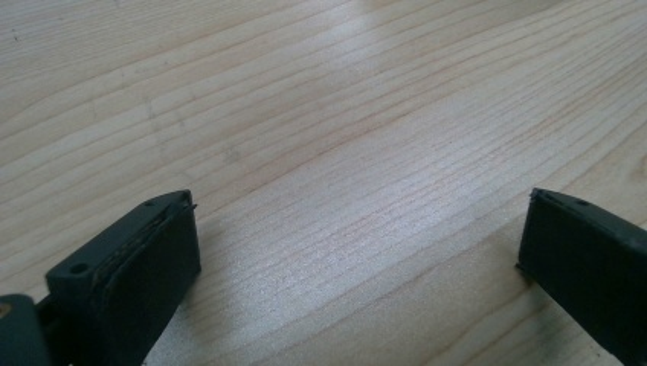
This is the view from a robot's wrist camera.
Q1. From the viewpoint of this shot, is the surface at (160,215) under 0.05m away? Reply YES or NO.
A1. NO.

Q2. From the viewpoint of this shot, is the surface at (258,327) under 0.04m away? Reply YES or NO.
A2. NO.

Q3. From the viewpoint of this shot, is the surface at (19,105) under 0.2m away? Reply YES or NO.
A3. YES.

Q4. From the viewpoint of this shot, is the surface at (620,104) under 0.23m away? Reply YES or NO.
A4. YES.

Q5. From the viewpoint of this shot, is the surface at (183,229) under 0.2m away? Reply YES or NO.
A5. YES.

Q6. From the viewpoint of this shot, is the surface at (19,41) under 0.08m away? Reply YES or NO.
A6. NO.

